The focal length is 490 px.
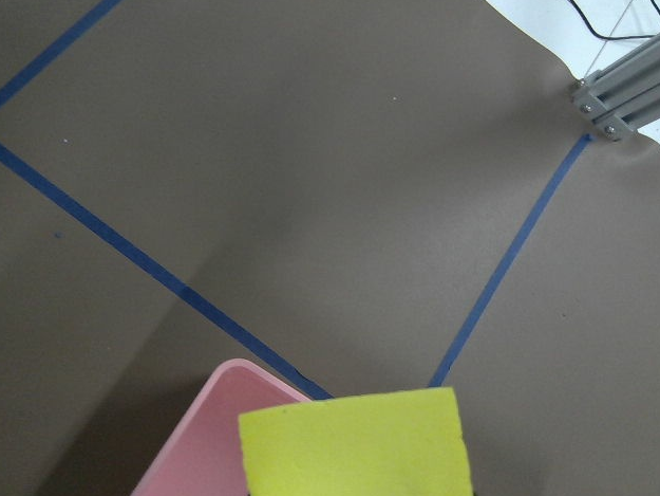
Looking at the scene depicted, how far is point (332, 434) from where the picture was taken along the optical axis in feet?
0.449

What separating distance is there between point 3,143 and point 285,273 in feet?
0.748

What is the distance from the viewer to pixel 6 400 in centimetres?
32.8

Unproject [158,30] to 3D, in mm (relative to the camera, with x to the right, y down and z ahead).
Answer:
(-140, -178, 400)

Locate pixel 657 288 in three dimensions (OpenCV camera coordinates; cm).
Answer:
(32.1, 3.9, 48.0)

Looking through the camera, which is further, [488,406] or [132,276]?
[488,406]

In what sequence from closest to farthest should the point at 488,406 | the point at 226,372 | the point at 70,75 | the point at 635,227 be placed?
the point at 226,372, the point at 70,75, the point at 488,406, the point at 635,227

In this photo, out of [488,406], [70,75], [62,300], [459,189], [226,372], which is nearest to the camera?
[226,372]

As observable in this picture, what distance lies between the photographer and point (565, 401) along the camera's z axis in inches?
17.09

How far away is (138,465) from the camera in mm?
339

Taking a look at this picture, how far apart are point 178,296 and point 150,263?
32 millimetres

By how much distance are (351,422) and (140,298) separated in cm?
26.6

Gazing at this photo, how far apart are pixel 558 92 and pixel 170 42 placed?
36.9cm

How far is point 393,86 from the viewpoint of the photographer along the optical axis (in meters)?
0.445

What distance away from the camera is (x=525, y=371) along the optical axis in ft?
1.408

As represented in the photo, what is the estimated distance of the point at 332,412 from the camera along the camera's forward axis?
0.455 ft

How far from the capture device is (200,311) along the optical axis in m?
0.370

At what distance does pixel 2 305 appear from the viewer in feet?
1.108

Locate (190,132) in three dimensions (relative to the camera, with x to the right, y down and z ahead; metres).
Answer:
(-0.112, -0.092, 0.392)

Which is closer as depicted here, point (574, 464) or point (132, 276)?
point (132, 276)

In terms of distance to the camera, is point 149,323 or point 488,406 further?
point 488,406

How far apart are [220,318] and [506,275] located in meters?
0.253

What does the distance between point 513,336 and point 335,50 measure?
11.76 inches
